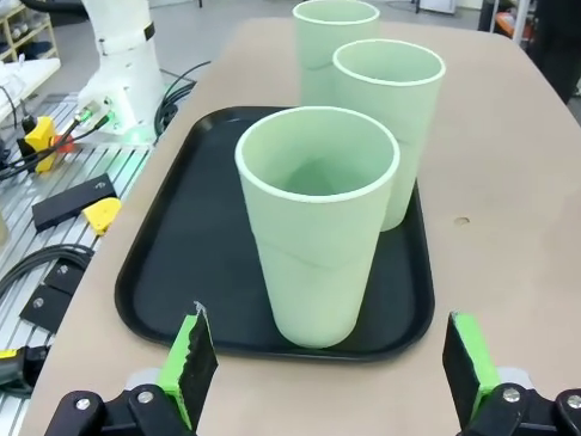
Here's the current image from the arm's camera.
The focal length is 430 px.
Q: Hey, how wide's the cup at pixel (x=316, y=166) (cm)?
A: Approximately 7.5 cm.
